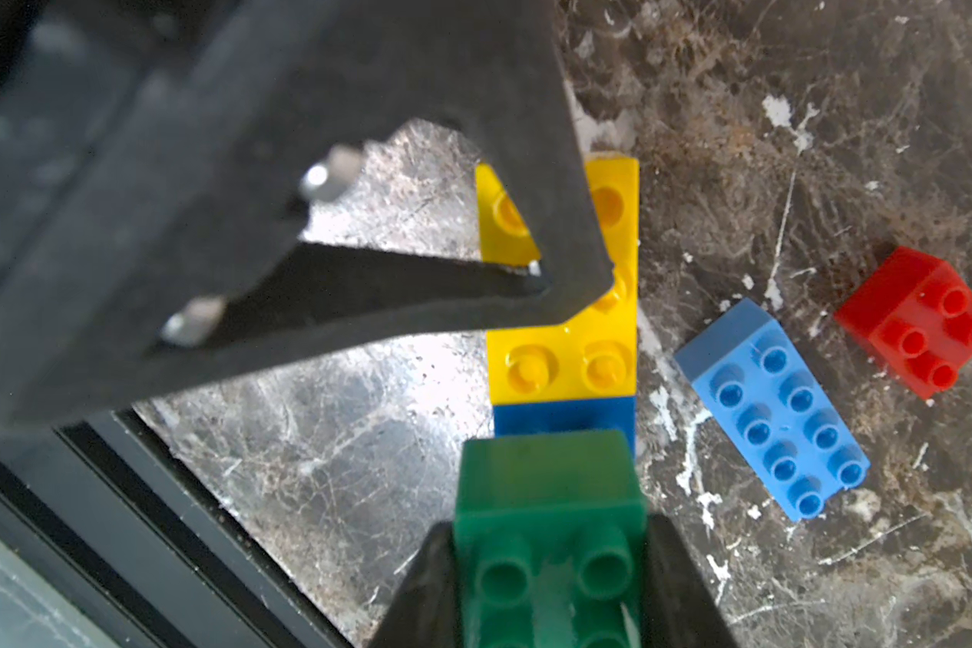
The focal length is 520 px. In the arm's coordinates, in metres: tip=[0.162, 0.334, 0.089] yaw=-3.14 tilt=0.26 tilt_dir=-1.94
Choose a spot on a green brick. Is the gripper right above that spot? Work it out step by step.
Green brick: pixel (550, 504)
Spot straight below the gripper: (555, 549)
Gap right in the image ≈ -0.002 m
Gap up in the image ≈ 0.014 m
Image right, in the arm's axes = (cos(yaw), sin(yaw)) = (cos(-3.14), sin(-3.14)) = (-1.000, -0.002)
Image up, in the arm's axes = (-sin(yaw), cos(yaw)) = (0.002, -1.000)
Move = gap right · image right + gap up · image up = -0.002 · (-1.000, -0.002) + 0.014 · (0.002, -1.000) = (0.002, -0.014) m
New position = tip + move = (0.162, 0.334) + (0.002, -0.014) = (0.164, 0.320) m
Distance to move = √(0.002² + (-0.014)²) = 0.014 m
Lined up (within 0.02 m)? 0.014 < 0.02, so yes
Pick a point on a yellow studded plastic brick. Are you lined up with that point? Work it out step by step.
Yellow studded plastic brick: pixel (571, 360)
Spot straight below the gripper: (555, 549)
Gap right in the image ≈ 0.005 m
Gap up in the image ≈ 0.027 m
Image right, in the arm's axes = (cos(yaw), sin(yaw)) = (cos(-3.14), sin(-3.14)) = (-1.000, -0.002)
Image up, in the arm's axes = (-sin(yaw), cos(yaw)) = (0.002, -1.000)
Move = gap right · image right + gap up · image up = 0.005 · (-1.000, -0.002) + 0.027 · (0.002, -1.000) = (-0.005, -0.027) m
New position = tip + move = (0.162, 0.334) + (-0.005, -0.027) = (0.157, 0.307) m
Distance to move = √((-0.005)² + (-0.027)²) = 0.027 m
Lined up (within 0.02 m)? 0.027 ≥ 0.02, so no
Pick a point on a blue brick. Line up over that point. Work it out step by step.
Blue brick: pixel (745, 369)
Spot straight below the gripper: (555, 549)
Gap right in the image ≈ 0.064 m
Gap up in the image ≈ 0.004 m
Image right, in the arm's axes = (cos(yaw), sin(yaw)) = (cos(-3.14), sin(-3.14)) = (-1.000, -0.002)
Image up, in the arm's axes = (-sin(yaw), cos(yaw)) = (0.002, -1.000)
Move = gap right · image right + gap up · image up = 0.064 · (-1.000, -0.002) + 0.004 · (0.002, -1.000) = (-0.064, -0.004) m
New position = tip + move = (0.162, 0.334) + (-0.064, -0.004) = (0.098, 0.330) m
Distance to move = √((-0.064)² + (-0.004)²) = 0.064 m
Lined up before the move (within 0.02 m)? 0.064 ≥ 0.02, so no
